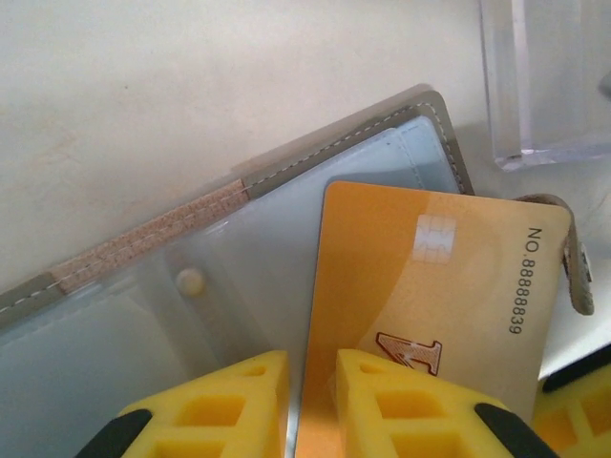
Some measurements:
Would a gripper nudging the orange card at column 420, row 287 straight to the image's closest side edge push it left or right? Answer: right
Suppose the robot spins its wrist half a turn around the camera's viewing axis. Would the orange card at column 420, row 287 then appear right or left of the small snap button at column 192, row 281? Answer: left
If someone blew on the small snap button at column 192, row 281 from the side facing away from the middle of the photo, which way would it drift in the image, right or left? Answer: right
